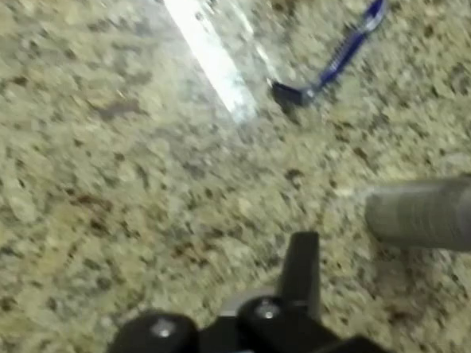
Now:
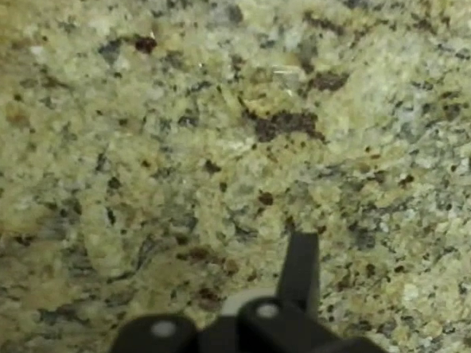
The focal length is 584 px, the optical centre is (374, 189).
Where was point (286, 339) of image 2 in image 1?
on the gripper
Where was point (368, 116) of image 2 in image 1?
[173, 94]
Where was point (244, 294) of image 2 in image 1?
[121, 221]
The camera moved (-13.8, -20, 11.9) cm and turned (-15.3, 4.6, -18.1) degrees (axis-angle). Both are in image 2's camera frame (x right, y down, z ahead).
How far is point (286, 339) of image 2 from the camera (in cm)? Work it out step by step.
Match in image 1: it moves with the camera, so can't triangulate
Depth: about 10.6 cm
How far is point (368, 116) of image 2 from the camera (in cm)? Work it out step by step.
Match in image 1: (173, 94)
Lens distortion: small
Corrected for the turn = (173, 94) rotated by (15.3, -4.6, 18.1) degrees = (168, -158)
Shift in y = -158 - 116 = -274 px
Pixels from centre = -158 - 189 = -347 px
Depth = (focal length * move down - pixels from centre * move ahead) / shift = (584 * (-20) - (-347) * 11.9) / (-274) = (-11680 - (-4129.3)) / (-274) = -7550.7 / (-274) = 27.6 cm
